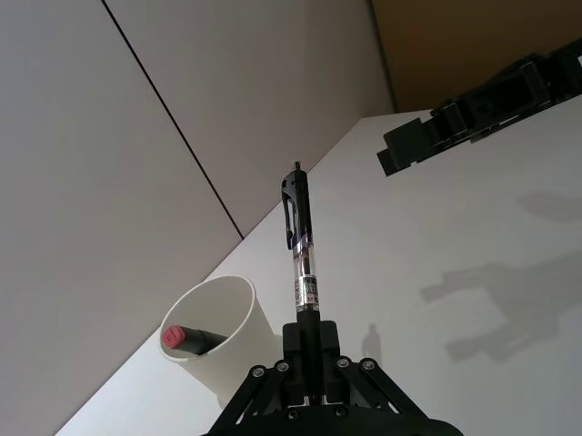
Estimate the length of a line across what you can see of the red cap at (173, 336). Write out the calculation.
Real size ~ 1.3 cm
Endpoints: (165, 344), (181, 329)
Apparent size = sqrt((181 - 165)**2 + (344 - 329)**2) = 22 px
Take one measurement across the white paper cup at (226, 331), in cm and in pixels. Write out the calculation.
Real size ~ 7.0 cm
Endpoints: (183, 366), (259, 305)
Apparent size = sqrt((259 - 183)**2 + (366 - 305)**2) = 97 px
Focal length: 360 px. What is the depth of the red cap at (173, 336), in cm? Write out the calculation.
Depth = focal length * real size / apparent size = 360 * 1.3 / 22 = 21.3 cm
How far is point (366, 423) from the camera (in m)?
0.115
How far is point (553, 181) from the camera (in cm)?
46.1
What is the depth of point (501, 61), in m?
0.711
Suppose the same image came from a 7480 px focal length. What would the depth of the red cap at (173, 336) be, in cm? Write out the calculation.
Depth = focal length * real size / apparent size = 7480 * 1.3 / 22 = 442.0 cm
